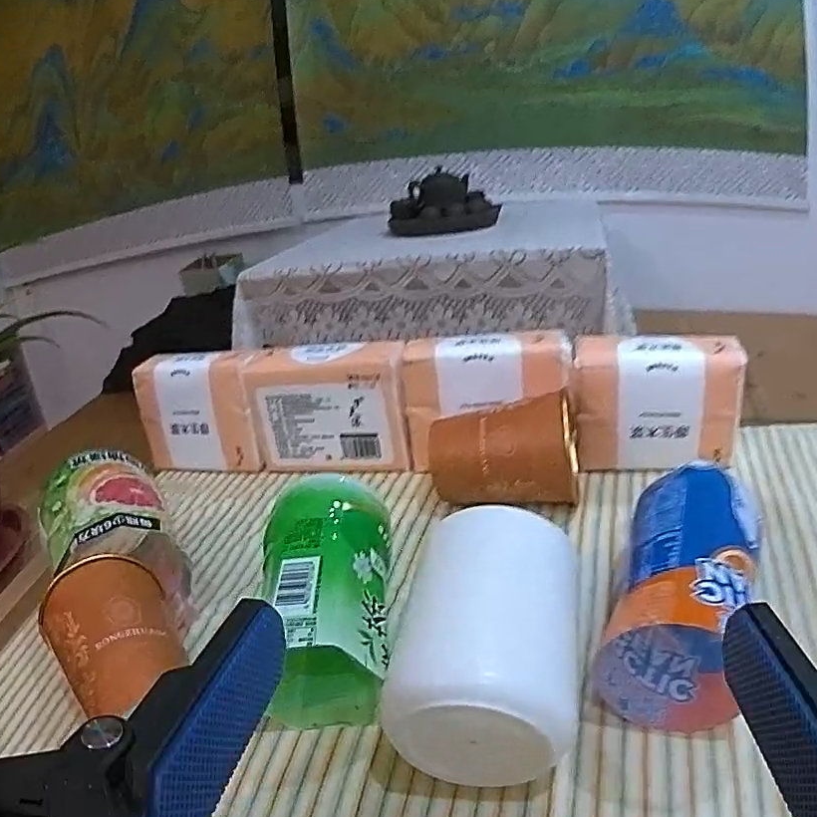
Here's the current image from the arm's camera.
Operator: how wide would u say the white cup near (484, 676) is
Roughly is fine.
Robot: 0.07 meters.
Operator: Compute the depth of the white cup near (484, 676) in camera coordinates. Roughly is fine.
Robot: 0.19 meters.
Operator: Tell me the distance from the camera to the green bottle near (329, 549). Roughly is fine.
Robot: 0.26 meters.
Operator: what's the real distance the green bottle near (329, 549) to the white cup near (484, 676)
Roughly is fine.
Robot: 0.11 meters.
